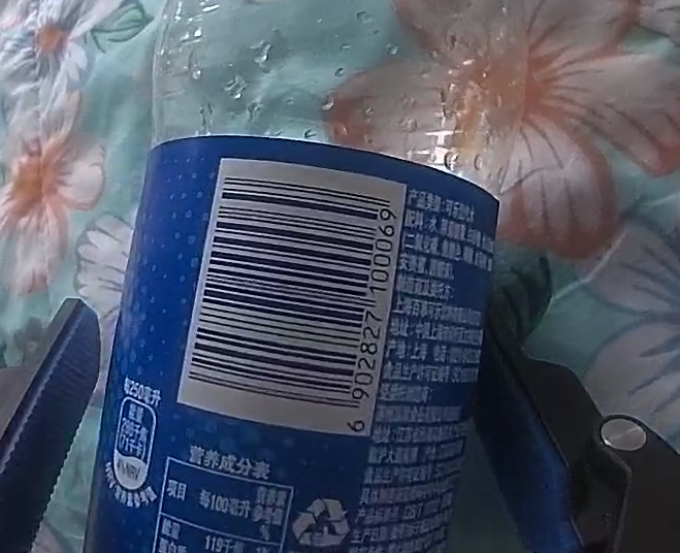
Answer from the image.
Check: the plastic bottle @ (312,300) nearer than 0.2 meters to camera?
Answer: Yes
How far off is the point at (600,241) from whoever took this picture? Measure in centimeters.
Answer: 14.0 centimeters
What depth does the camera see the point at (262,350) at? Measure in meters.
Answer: 0.087 meters
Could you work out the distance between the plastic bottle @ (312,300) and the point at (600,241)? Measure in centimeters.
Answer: 8.4 centimeters
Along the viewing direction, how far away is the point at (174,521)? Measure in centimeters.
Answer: 8.7 centimeters
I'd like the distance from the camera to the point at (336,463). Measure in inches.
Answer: 3.4 inches
